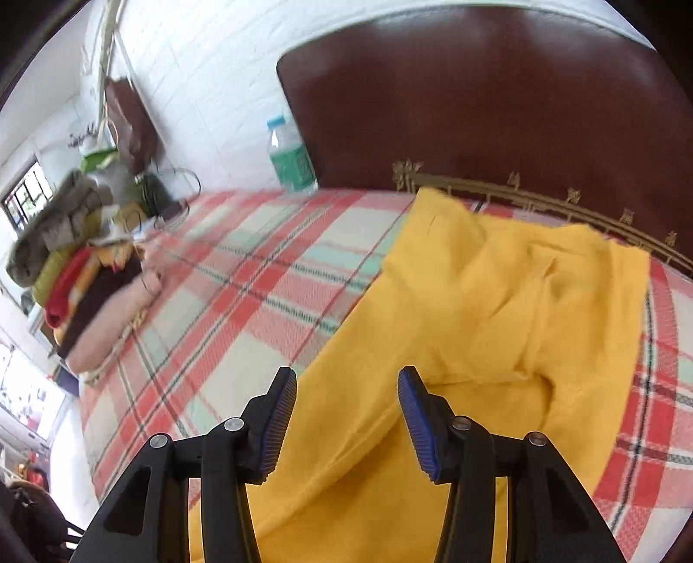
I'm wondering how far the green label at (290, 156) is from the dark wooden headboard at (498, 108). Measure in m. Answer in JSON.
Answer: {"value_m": 0.330}
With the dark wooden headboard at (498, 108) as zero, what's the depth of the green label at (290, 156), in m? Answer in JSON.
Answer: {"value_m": 0.205}
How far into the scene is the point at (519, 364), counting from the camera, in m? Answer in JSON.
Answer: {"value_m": 0.154}
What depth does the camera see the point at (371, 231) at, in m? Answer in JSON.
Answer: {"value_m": 0.320}
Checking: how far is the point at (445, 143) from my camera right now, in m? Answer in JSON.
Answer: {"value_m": 0.267}
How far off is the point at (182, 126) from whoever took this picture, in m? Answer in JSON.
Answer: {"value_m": 0.521}
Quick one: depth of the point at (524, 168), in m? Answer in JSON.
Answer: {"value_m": 0.228}
